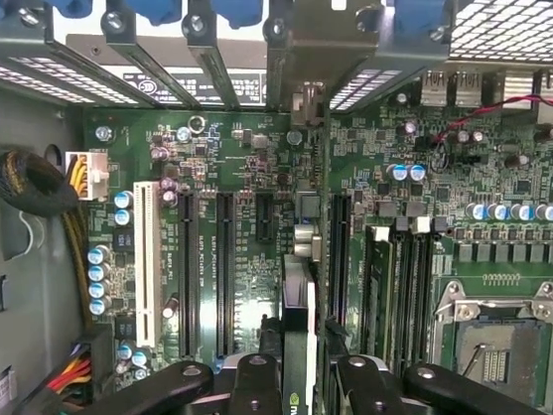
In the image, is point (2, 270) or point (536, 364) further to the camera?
point (536, 364)

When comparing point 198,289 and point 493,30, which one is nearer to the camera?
point 493,30

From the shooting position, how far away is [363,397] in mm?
85

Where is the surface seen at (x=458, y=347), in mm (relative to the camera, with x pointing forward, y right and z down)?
(222, 105, 81)

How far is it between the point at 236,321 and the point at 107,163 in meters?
0.110

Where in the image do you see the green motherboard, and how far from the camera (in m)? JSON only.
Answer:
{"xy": [253, 154], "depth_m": 0.210}

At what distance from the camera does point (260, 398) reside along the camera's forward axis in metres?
0.086

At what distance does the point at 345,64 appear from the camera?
111mm

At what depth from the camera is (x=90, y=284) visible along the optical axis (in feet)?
0.682

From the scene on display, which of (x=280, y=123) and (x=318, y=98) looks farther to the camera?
(x=280, y=123)

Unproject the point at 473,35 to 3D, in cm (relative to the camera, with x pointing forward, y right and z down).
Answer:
(14.1, 7.2, -6.3)

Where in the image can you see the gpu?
(300, 310)

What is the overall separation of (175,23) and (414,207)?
16.0 cm

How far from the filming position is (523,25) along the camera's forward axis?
12.9 centimetres

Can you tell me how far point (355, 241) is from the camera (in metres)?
0.215

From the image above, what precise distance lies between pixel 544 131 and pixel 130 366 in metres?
0.260

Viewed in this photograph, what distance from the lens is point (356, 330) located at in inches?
8.60

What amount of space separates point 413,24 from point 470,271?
0.168m

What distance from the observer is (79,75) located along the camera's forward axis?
5.34 inches
